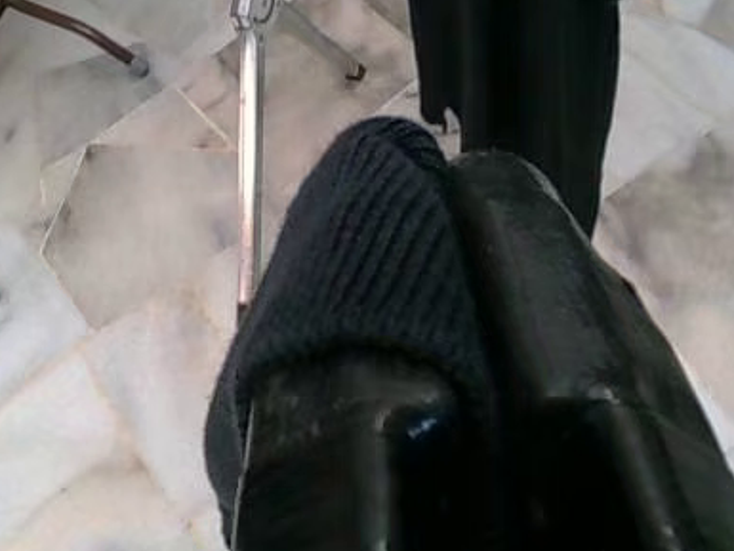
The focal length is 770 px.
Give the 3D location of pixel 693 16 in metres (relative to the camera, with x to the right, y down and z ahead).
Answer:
(0.490, -0.392, 1.163)

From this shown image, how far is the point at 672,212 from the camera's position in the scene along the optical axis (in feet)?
3.141

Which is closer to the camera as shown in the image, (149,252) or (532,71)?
(532,71)

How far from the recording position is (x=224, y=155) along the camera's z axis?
3.524ft

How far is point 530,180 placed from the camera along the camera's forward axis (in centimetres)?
7.7

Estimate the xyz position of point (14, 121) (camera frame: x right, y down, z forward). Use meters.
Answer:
(-0.552, -0.242, 1.163)

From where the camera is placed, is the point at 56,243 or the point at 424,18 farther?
the point at 56,243

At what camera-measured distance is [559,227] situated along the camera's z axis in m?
0.072

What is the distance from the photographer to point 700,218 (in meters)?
0.948

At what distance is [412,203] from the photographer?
0.069 metres

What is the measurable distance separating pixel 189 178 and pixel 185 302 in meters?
0.206

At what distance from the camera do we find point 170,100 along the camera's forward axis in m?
1.153

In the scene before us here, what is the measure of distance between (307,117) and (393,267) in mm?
1073

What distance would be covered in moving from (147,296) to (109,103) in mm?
385

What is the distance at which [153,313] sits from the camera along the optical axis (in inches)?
36.72

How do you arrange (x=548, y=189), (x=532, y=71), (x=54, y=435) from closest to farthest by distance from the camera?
(x=548, y=189) → (x=532, y=71) → (x=54, y=435)

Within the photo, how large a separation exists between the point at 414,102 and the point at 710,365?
52.7 cm

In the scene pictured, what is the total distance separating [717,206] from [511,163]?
97.1cm

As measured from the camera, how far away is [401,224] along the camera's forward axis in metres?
0.067

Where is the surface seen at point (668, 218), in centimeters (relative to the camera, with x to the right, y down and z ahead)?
(36.5, -7.1, 95.2)

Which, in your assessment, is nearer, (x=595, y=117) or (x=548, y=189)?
(x=548, y=189)

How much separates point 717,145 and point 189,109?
0.738 m

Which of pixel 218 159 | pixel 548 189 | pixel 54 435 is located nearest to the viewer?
pixel 548 189
